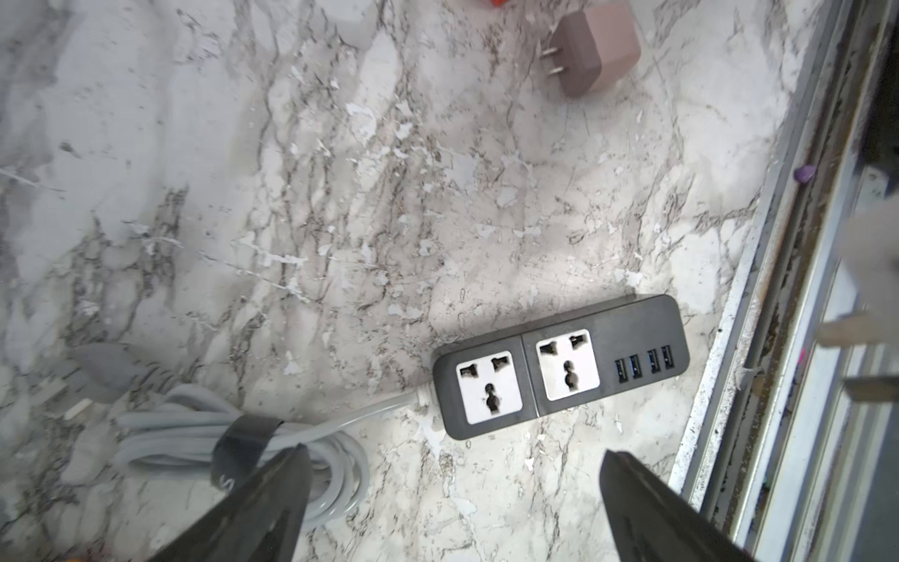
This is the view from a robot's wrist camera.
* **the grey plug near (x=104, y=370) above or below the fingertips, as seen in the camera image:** above
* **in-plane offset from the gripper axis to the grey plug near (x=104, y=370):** left: 215 millimeters, then down: 43 millimeters
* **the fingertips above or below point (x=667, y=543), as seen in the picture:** above
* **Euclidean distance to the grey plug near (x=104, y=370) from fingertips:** 237 millimeters
